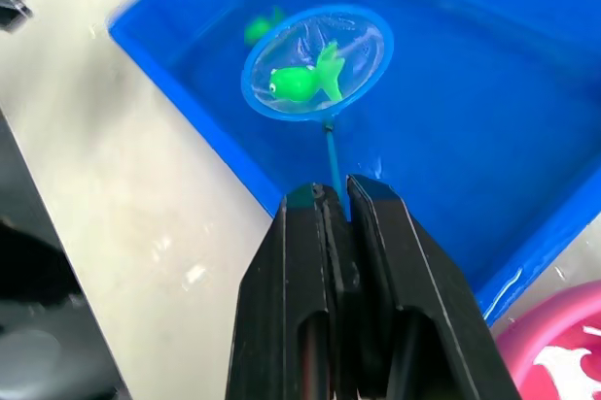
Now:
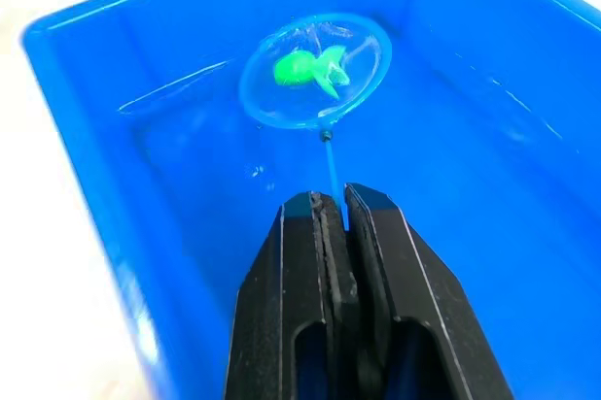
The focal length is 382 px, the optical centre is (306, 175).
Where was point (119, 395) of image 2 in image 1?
[219, 256]
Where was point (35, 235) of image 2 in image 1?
[144, 185]
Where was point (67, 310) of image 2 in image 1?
[176, 221]
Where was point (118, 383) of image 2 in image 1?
[216, 250]
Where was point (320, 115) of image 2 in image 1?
moved
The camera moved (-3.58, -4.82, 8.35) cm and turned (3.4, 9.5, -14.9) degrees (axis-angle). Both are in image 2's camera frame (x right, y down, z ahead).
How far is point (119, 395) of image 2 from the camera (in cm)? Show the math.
Match in image 1: (219, 256)
Lens distortion: small
Corrected for the turn = (219, 256) rotated by (-3.4, -9.5, 14.9) degrees = (125, 250)
Shift in y = 250 − 395 = -145 px
Pixels from centre = 250 − 175 = 75 px
Depth = (focal length × move down − pixels from centre × move ahead) / shift = (382 × (-4.82) − 75 × 8.35) / (-145) = (-1841.24 − 626.25) / (-145) = -2467.49 / (-145) = 17.0 cm
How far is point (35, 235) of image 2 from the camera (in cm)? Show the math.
Match in image 1: (144, 185)
Lens distortion: small
Corrected for the turn = (144, 185) rotated by (-3.4, -9.5, 14.9) degrees = (64, 155)
Shift in y = 155 − 235 = -80 px
Pixels from centre = 155 − 175 = -20 px
Depth = (focal length × move down − pixels from centre × move ahead) / shift = (382 × (-4.82) − (-20) × 8.35) / (-80) = (-1841.24 − (-167)) / (-80) = -1674.24 / (-80) = 20.9 cm
